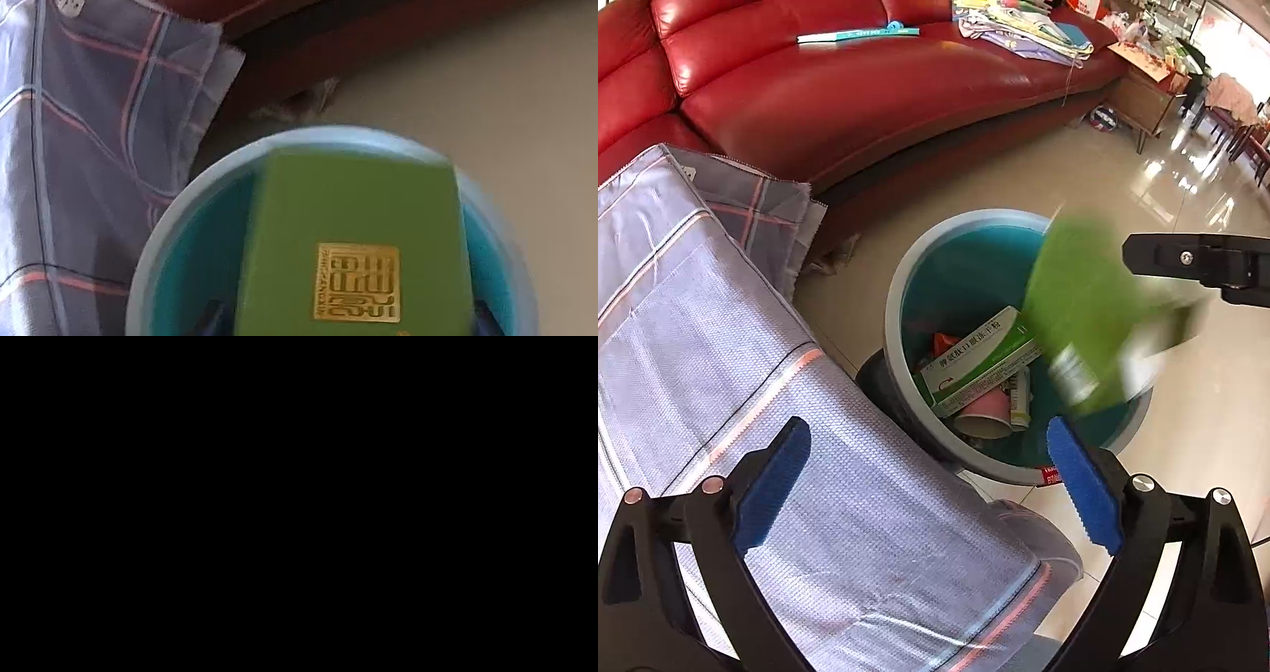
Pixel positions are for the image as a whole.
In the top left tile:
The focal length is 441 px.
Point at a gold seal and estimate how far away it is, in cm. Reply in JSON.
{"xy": [356, 307], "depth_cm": 10.6}
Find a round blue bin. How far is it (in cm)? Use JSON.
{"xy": [147, 286], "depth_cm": 23.8}
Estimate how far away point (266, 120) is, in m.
0.769
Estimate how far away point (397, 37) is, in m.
0.612
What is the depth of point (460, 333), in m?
0.105
